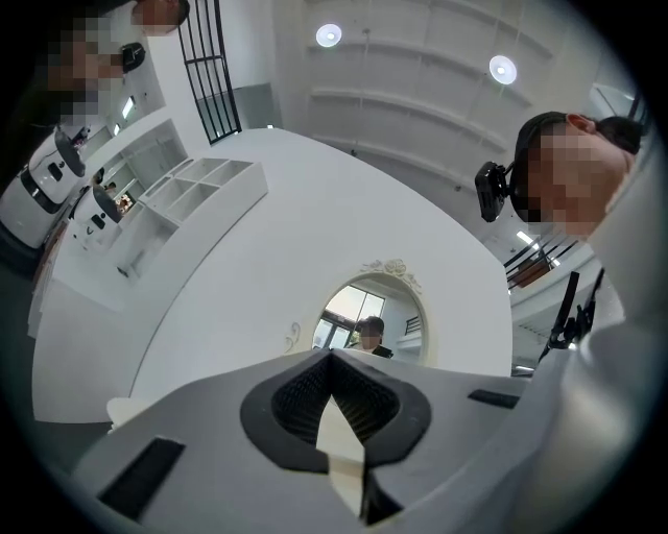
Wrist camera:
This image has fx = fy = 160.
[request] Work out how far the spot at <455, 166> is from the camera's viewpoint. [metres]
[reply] 3.16 m
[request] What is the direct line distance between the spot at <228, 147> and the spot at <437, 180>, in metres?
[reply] 4.88 m
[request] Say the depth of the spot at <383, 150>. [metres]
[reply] 3.67 m
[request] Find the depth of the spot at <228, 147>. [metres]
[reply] 1.72 m
